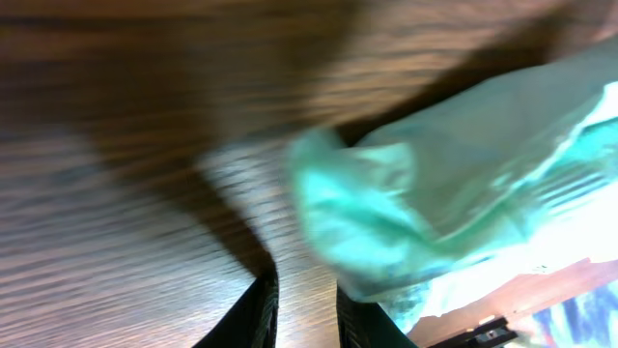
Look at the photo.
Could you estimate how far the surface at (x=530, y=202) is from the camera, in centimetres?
~8.2 cm

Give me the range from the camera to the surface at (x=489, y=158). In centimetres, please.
~7.3 cm

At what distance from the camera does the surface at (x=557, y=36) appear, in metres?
~0.066 m

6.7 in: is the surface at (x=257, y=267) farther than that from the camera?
No

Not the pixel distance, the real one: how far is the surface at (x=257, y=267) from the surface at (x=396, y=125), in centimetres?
~5.5 cm

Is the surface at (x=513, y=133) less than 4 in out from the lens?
Yes

